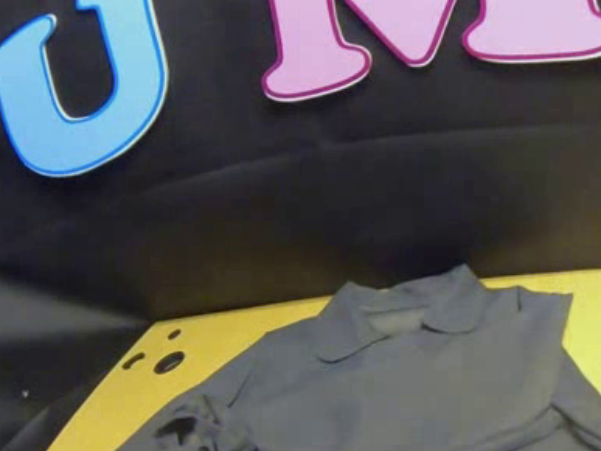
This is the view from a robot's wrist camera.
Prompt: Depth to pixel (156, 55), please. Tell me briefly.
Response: Looks like 0.549 meters.

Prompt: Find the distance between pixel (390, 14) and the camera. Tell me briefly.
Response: 0.452 meters, roughly.

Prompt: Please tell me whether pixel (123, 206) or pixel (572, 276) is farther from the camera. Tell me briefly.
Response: The farther one is pixel (123, 206).

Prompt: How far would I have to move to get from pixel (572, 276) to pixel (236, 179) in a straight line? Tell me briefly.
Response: About 0.461 meters, straight-line.

